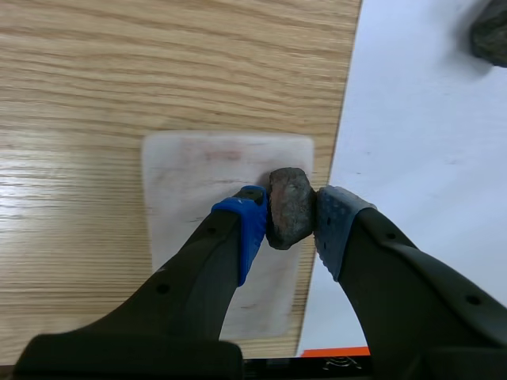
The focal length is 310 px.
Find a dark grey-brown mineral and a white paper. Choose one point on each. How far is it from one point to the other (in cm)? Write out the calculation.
Dark grey-brown mineral: pixel (291, 208), depth ≈ 13.2 cm
White paper: pixel (420, 157), depth ≈ 13.1 cm
Difference in the image plane ≈ 5.9 cm
Depth difference = 13.2 − 13.1 = 0.1 cm
Straight-line distance = √(difference in the image plane² + depth difference²) = √(5.9² + 0.1²) = 5.9 cm
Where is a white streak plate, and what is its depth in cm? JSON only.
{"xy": [199, 183], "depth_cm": 11.8}
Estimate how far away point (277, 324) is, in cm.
15.0
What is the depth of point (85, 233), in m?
0.132
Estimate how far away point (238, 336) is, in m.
0.151
